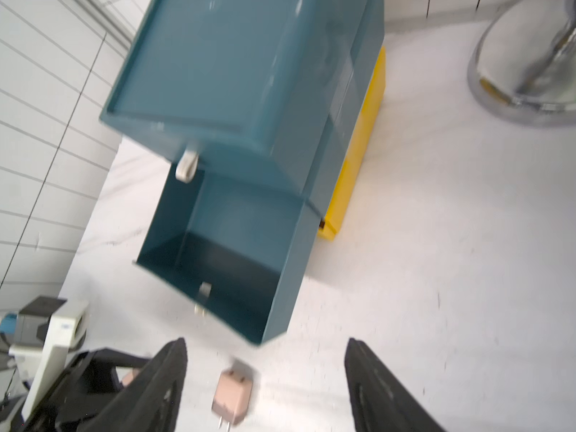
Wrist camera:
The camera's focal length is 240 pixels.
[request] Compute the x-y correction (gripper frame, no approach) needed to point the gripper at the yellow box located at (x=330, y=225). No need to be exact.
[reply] The in-plane displacement from the gripper axis to the yellow box located at (x=330, y=225) amounts to 7 cm right and 5 cm down.
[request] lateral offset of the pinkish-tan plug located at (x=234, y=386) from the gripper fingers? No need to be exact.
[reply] Roughly 4 cm left for the pinkish-tan plug located at (x=234, y=386).
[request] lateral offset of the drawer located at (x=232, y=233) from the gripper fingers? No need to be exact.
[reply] Roughly 4 cm left for the drawer located at (x=232, y=233).
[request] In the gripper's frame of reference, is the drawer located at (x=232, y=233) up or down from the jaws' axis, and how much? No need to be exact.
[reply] In the tool frame, the vertical correction needed to align with the drawer located at (x=232, y=233) is 6 cm down.
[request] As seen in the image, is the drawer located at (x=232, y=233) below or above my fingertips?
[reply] In the image, the drawer located at (x=232, y=233) is above the fingertips.
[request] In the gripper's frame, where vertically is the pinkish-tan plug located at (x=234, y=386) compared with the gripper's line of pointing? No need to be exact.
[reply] About 23 cm down.
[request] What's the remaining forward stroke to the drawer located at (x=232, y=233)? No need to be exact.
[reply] Something like 19 cm.
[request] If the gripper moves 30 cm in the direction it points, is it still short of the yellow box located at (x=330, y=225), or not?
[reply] no
